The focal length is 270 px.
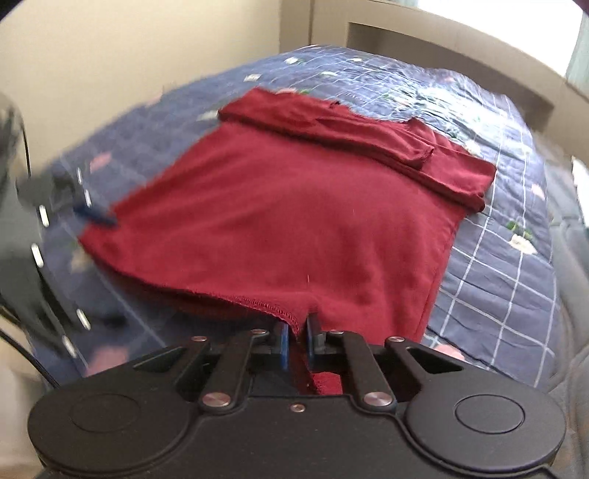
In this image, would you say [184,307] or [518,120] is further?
[518,120]

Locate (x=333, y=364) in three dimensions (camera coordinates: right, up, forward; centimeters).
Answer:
(1.3, -4.0, 9.5)

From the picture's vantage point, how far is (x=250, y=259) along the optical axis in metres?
0.26

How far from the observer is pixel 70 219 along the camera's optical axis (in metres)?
0.30

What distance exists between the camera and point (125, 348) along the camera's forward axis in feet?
0.65

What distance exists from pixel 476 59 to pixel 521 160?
116.4cm

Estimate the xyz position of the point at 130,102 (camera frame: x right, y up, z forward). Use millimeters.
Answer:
(-868, 779, 1076)

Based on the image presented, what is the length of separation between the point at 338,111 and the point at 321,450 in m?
0.55

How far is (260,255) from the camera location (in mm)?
264

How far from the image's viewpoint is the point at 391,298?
23.7cm

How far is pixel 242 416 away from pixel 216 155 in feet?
1.22

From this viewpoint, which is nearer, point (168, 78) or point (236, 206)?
point (236, 206)

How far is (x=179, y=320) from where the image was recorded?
0.721 feet

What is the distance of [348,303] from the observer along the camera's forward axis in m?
0.23

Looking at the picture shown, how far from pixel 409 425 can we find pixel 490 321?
26.1cm

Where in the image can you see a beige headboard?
(442, 48)

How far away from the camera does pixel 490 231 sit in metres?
0.31

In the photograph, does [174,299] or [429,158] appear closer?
[174,299]
